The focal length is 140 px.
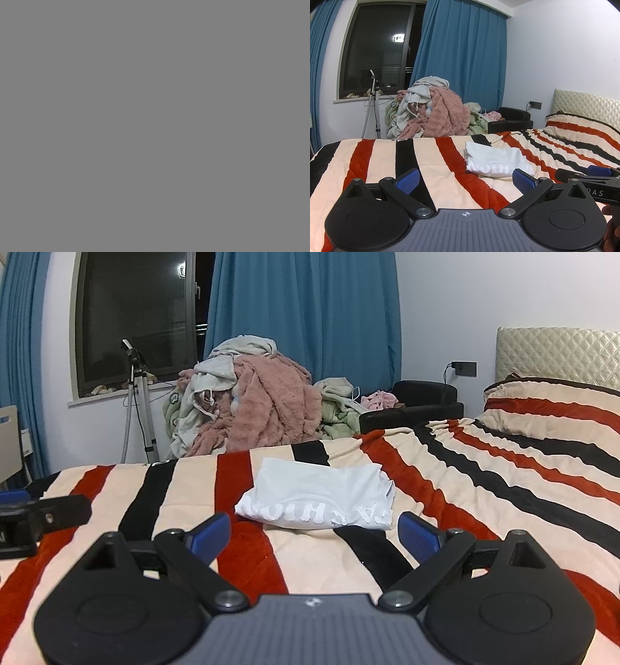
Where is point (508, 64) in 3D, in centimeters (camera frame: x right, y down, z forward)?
(66.5, -113.5, 202.6)

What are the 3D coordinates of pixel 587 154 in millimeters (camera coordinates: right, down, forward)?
(800, 124, 704)

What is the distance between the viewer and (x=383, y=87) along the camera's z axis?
1.538 metres

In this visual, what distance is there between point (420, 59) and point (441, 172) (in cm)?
155.0

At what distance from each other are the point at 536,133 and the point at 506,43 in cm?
175.8

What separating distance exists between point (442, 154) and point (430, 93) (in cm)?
86.8

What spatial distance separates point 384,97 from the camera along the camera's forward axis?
1.485m

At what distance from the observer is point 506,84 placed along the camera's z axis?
213.9 centimetres

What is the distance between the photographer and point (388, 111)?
1.403 metres

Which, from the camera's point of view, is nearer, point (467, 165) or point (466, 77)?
point (467, 165)

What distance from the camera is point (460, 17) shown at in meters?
1.542

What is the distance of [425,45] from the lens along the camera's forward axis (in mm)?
1501

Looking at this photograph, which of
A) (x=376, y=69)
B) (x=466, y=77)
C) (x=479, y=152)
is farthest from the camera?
(x=466, y=77)

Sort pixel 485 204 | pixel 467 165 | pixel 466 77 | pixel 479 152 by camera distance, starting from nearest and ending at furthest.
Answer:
pixel 485 204
pixel 467 165
pixel 479 152
pixel 466 77

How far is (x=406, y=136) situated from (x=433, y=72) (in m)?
0.912

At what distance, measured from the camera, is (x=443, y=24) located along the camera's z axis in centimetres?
149.9

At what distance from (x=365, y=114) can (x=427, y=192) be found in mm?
1596

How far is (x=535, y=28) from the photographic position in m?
1.421

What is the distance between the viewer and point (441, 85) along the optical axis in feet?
4.687

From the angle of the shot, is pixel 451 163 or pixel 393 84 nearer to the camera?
pixel 451 163

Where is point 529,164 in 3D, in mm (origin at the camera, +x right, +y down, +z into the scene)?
(277, 127, 589)

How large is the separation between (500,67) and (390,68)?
5.420 feet
